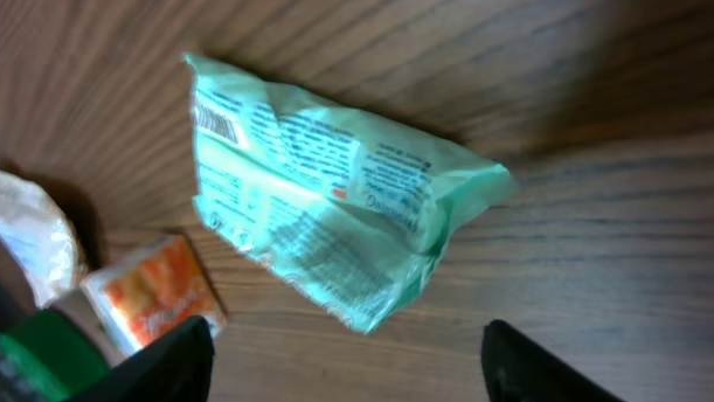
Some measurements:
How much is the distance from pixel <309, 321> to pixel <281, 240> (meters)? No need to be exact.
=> 0.09 metres
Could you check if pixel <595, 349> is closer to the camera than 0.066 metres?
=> nope
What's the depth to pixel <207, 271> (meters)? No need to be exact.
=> 0.24 metres
